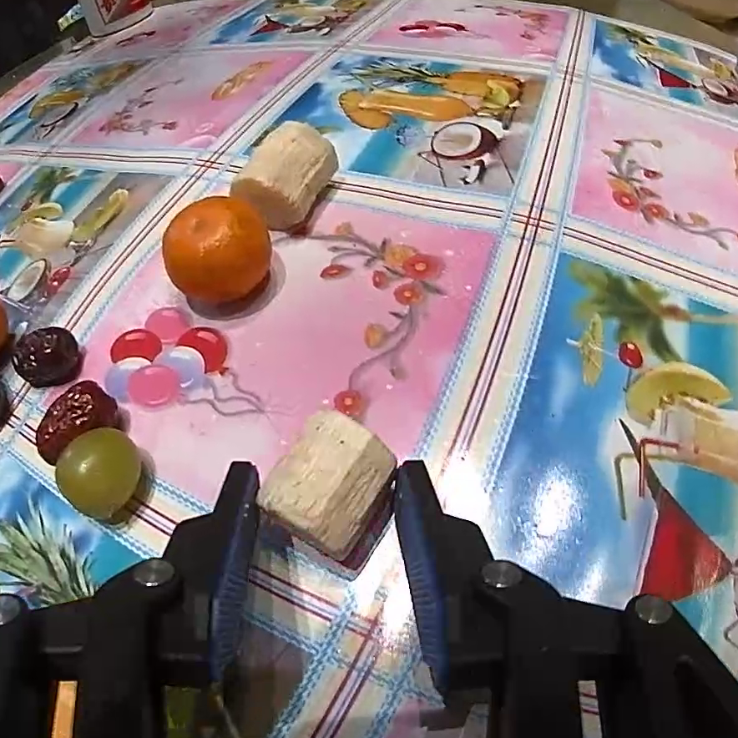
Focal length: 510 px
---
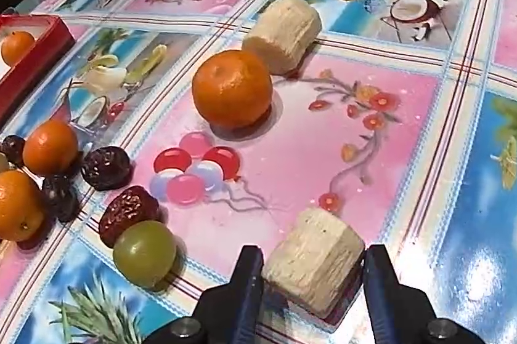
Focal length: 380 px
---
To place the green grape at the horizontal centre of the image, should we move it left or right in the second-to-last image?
Right.

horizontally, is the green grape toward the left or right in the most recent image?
Left.

